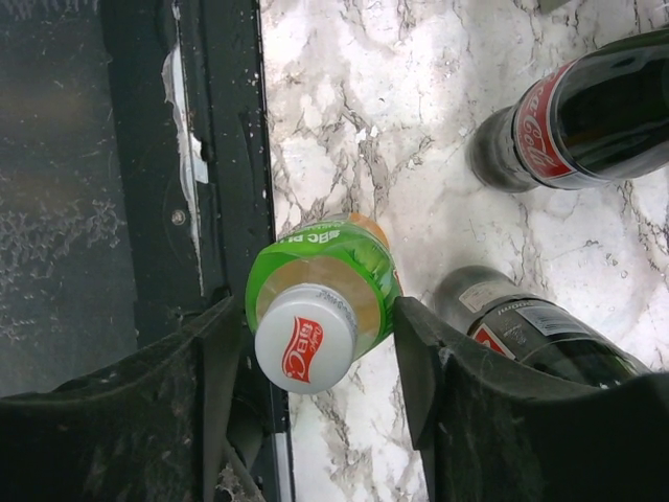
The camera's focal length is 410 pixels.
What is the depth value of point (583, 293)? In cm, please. 32.3 centimeters
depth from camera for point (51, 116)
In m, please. 0.340 meters
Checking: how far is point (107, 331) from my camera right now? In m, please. 0.361 meters
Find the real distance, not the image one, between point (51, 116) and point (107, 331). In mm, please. 187 millimeters
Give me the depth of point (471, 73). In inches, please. 12.2 inches
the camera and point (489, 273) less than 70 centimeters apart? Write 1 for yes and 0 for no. 1
